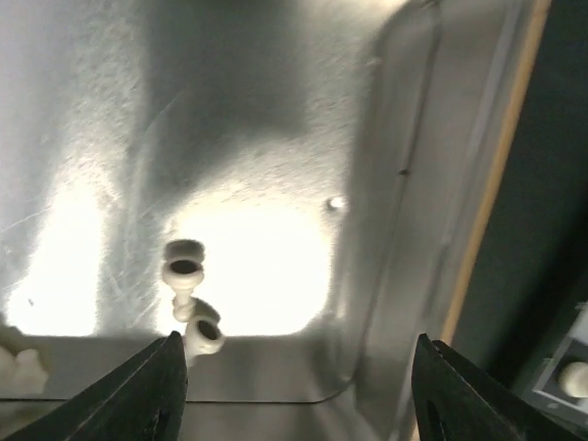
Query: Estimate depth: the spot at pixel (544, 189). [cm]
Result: roughly 18.6 centimetres
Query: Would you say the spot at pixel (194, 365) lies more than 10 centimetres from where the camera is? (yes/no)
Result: yes
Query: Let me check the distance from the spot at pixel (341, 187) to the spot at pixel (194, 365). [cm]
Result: roughly 9.4 centimetres
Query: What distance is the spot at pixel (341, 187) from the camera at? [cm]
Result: roughly 16.1 centimetres
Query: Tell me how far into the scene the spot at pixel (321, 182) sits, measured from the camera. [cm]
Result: roughly 15.8 centimetres
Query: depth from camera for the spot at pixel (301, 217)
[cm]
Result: roughly 16.0 centimetres
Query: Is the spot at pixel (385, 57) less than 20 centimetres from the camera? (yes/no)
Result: yes
